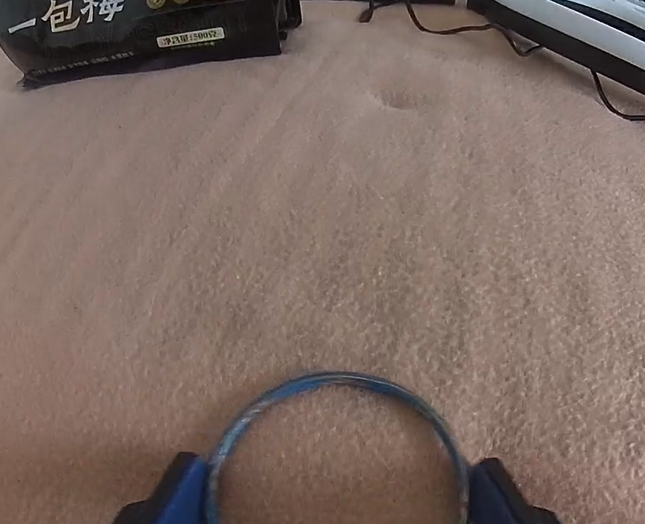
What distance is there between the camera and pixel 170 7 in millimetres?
253

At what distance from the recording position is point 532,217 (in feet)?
0.55

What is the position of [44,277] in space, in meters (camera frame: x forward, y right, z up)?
(0.161, -0.113, -0.002)

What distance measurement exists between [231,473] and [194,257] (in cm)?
8.0

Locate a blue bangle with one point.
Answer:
(338, 496)

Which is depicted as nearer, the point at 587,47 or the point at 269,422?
the point at 269,422

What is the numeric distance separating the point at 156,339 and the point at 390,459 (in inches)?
3.20

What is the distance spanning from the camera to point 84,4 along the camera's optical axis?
0.26 meters

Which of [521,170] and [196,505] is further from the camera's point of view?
[521,170]

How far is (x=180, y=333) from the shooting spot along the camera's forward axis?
0.14 metres

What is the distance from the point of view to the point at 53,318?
0.15m

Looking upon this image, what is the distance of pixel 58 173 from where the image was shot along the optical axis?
0.688 feet

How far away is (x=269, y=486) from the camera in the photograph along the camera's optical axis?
0.11 metres

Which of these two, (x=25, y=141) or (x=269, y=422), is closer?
(x=269, y=422)

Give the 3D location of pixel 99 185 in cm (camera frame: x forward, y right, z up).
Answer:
(19.6, -10.4, 3.9)

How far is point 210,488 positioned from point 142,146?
17.1 centimetres

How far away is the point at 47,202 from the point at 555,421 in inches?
9.04

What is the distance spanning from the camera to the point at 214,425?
0.390 feet
